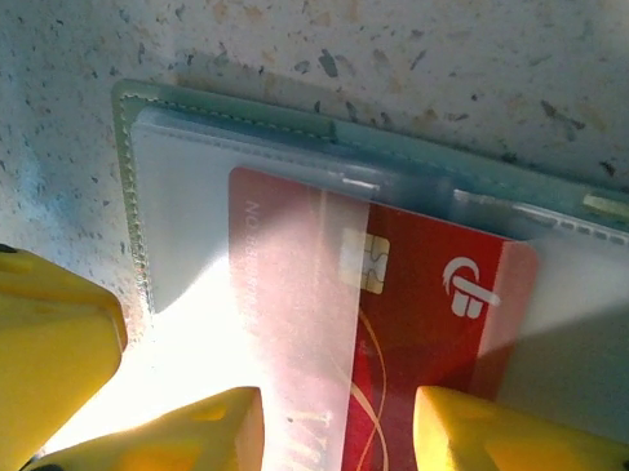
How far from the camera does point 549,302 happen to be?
0.07 m

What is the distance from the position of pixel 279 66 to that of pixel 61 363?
73 mm

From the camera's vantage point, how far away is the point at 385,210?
8.3cm

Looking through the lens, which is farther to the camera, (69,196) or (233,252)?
(69,196)

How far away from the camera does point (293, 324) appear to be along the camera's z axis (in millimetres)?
105

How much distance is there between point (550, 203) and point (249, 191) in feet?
0.18

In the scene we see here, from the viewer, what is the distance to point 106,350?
0.11m

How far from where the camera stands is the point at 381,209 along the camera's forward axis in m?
0.08

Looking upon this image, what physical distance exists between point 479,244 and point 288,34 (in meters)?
0.05

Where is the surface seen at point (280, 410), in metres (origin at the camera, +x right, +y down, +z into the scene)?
(-0.008, 0.041, 0.119)

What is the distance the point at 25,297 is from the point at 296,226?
0.06 m

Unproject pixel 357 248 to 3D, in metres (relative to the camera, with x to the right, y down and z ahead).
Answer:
(0.008, 0.002, 0.088)

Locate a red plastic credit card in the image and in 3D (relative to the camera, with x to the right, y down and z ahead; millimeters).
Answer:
(433,342), at (20, 18, 86)

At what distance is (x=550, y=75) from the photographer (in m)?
0.07

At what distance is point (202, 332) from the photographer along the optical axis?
12.8 centimetres

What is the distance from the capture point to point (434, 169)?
81 mm

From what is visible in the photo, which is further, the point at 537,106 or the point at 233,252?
the point at 233,252
